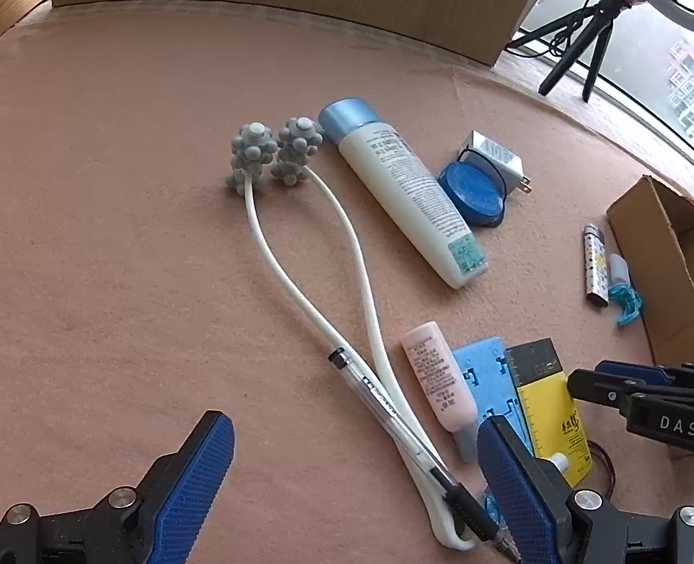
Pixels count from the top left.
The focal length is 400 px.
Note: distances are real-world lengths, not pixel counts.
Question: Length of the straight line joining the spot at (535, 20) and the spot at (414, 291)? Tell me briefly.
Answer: Around 57.7 cm.

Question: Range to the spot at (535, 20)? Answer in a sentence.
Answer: That's 49.2 cm.

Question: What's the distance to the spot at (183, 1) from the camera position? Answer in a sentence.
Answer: The camera is 32.5 cm from the spot at (183, 1).

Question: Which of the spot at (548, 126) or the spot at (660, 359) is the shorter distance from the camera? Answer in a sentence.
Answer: I'd say the spot at (660, 359).

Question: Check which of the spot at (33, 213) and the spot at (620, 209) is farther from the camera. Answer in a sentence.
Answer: I think the spot at (620, 209).

